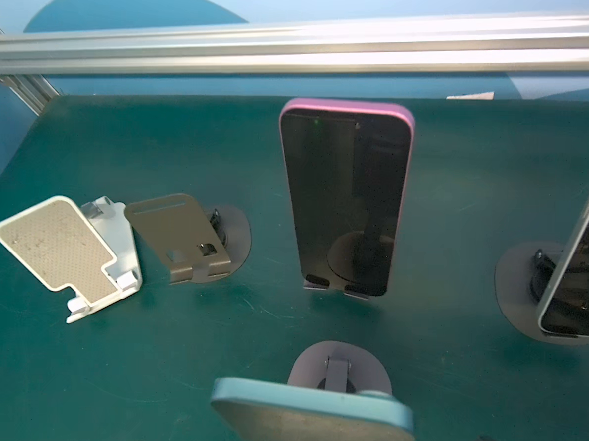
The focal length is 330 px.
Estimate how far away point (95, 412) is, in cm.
29.0
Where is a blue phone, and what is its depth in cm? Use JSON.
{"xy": [315, 432], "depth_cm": 12.2}
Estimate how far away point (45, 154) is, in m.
0.437
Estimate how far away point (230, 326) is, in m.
0.302
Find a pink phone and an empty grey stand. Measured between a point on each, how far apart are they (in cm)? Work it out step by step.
Pink phone: at (344, 200), depth ≈ 20.6 cm
Empty grey stand: at (185, 236), depth ≈ 27.7 cm
Gap across the image ≈ 12.4 cm
Depth gap = 27.7 - 20.6 = 7.1 cm
Distance = sqrt(gap across the image^2 + depth gap^2) = sqrt(12.4^2 + 7.1^2) = 14.3 cm
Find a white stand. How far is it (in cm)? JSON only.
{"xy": [66, 252], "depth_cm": 29.0}
